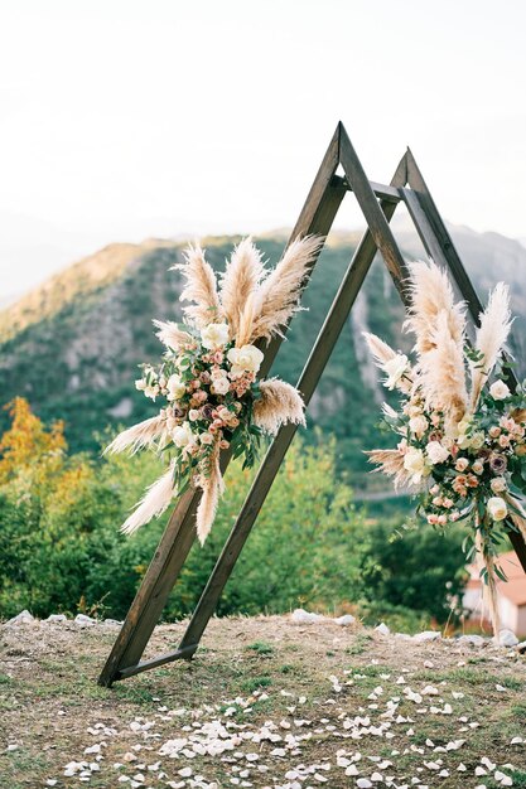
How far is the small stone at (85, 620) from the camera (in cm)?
622.1
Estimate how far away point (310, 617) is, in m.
6.461
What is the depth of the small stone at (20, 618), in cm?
628.1
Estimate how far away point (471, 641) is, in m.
6.074
